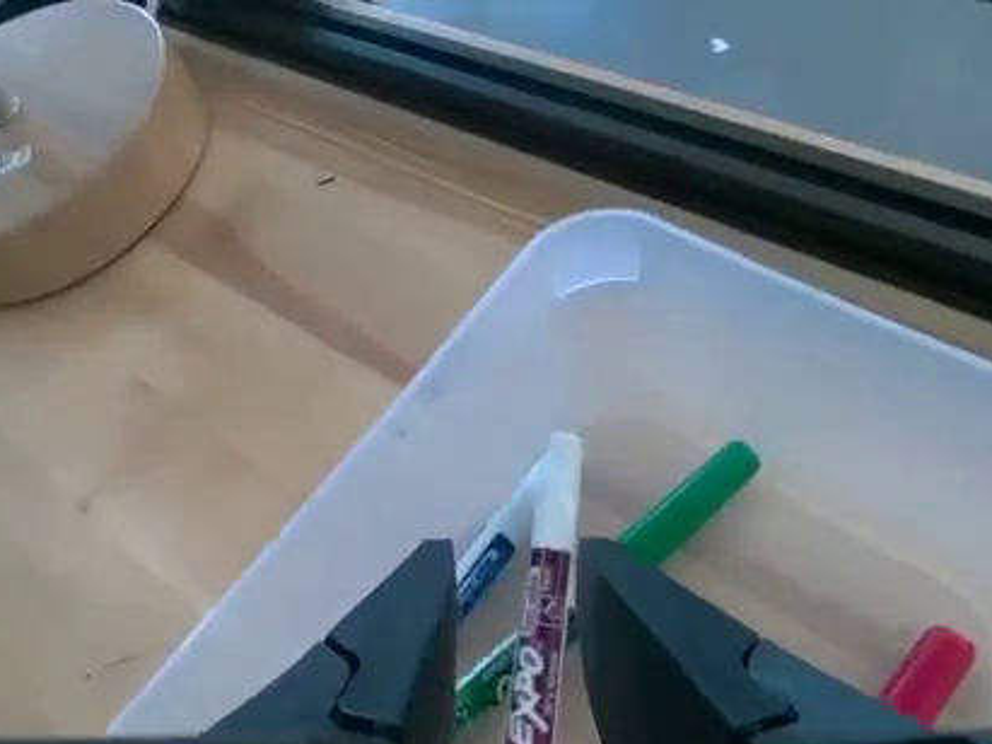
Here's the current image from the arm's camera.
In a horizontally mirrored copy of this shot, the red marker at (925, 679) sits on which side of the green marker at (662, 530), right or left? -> Left.
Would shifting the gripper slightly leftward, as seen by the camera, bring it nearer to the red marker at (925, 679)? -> No.
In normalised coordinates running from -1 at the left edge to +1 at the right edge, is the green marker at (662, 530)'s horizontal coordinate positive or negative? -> Positive.
